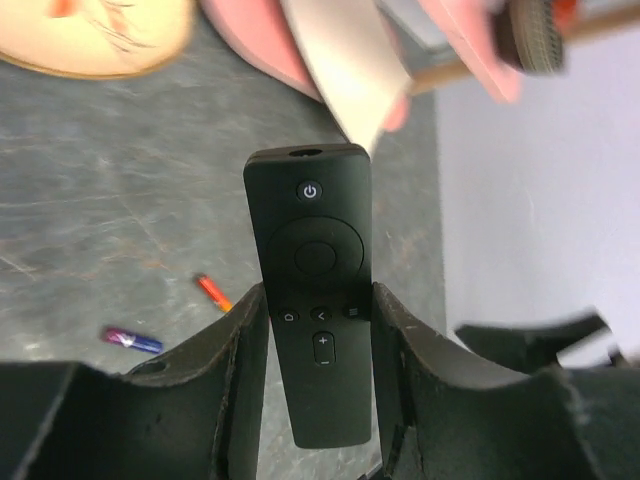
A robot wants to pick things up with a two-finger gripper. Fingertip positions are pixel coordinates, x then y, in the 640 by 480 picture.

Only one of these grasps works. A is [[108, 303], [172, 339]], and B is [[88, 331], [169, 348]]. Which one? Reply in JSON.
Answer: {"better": "B", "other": "slips"}

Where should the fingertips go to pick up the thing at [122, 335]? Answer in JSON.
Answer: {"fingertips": [[122, 363], [140, 320]]}

